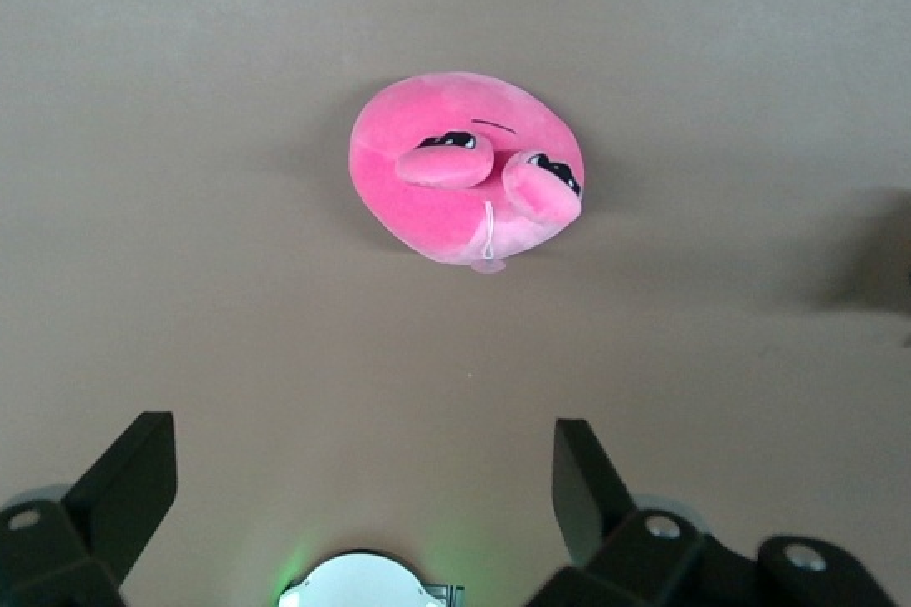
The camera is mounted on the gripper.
Q: Looking at the picture, what's the actual width of the pink toy?
A: 172 mm B: 792 mm C: 369 mm D: 80 mm
A: A
Q: Range to the pink toy?
A: 2151 mm B: 406 mm C: 707 mm D: 1233 mm
A: B
